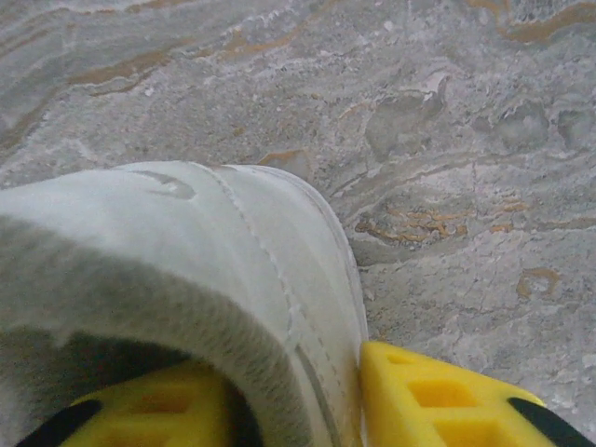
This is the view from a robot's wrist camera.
[request] Tell me how far into the scene the spot at (350, 219) sits, measured from the camera. Measure in cm. A rough figure will do. Answer in JSON.
[reply] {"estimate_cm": 14}
[request] Tell me how far into the scene the spot at (394, 38) sits, measured from the camera. Measure in cm. A rough figure will do. Answer in JSON.
[reply] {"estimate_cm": 13}
[request] Tell me how far into the scene the spot at (256, 151) sits, measured from the camera. Measure in cm. A rough figure will do. Answer in JSON.
[reply] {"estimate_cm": 15}
[request] Tell me how far into the scene the spot at (377, 366) sits, measured from the camera. Measure in cm. A rough figure will do. Answer in JSON.
[reply] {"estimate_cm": 8}
